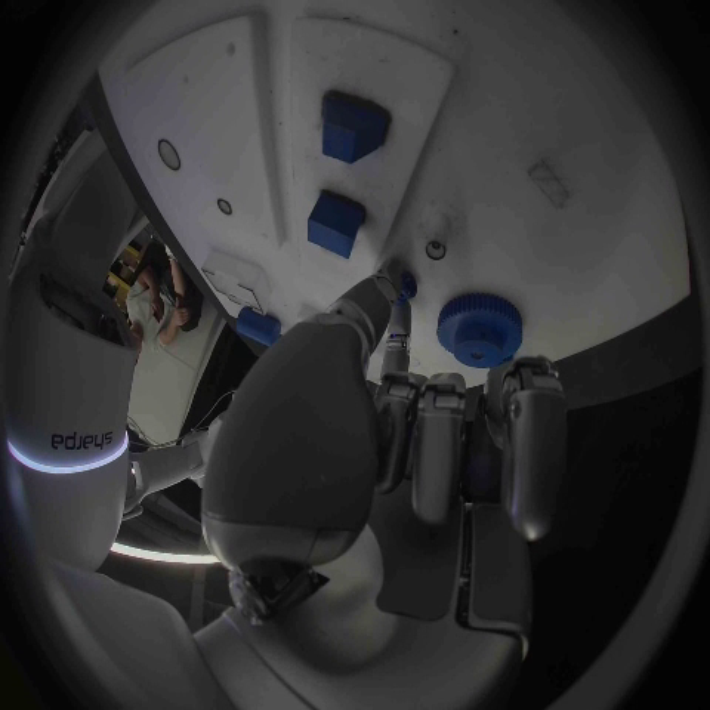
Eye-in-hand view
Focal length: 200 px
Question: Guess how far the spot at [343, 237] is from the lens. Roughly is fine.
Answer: about 8 centimetres

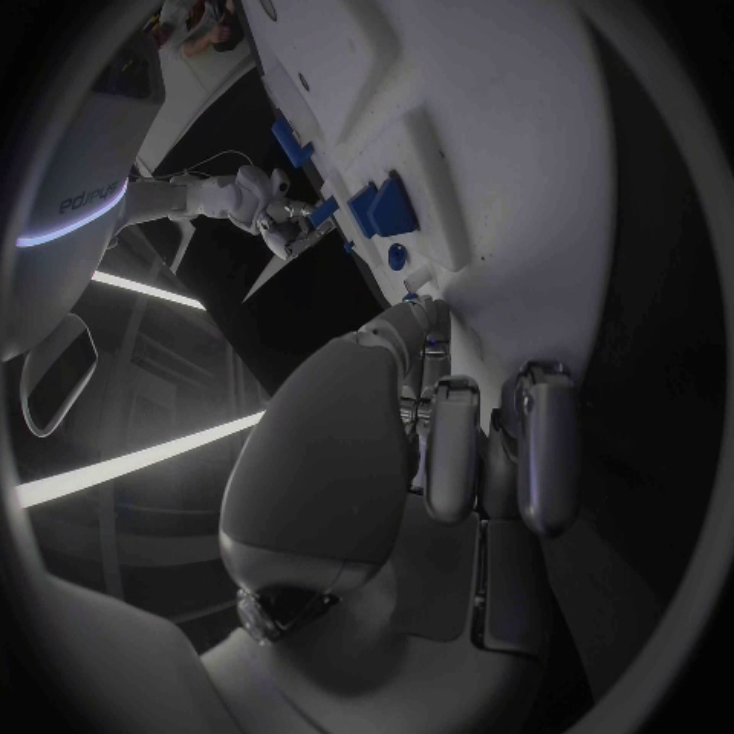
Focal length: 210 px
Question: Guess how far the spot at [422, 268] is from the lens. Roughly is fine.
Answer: about 13 centimetres

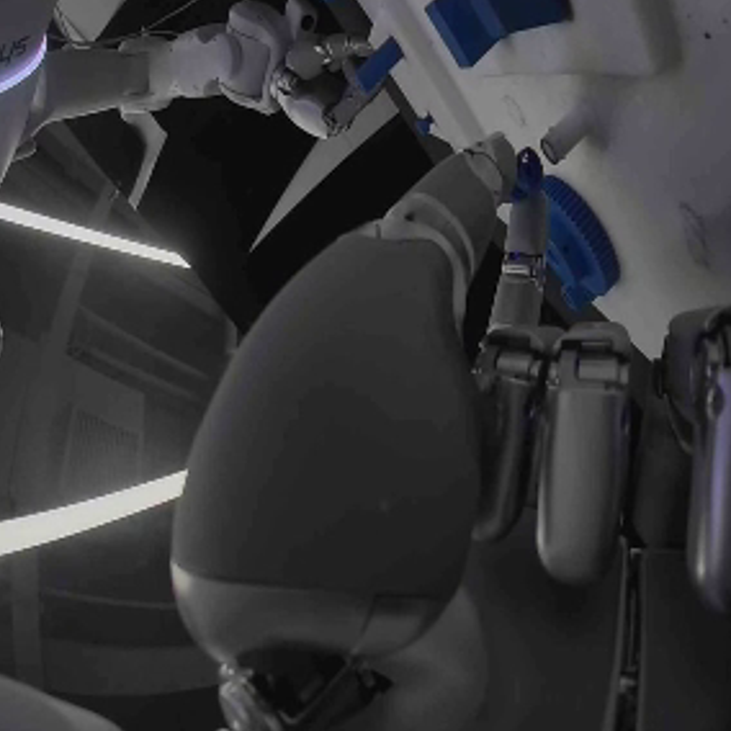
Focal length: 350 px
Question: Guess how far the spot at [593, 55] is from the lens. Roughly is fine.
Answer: about 5 centimetres

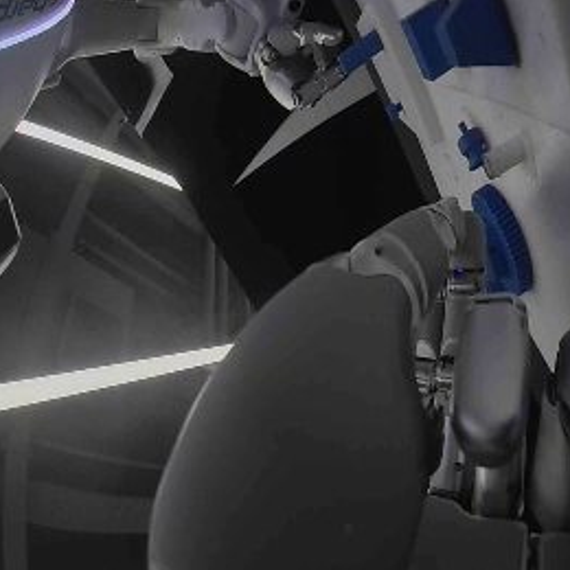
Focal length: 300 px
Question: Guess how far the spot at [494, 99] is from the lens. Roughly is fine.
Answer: about 8 centimetres

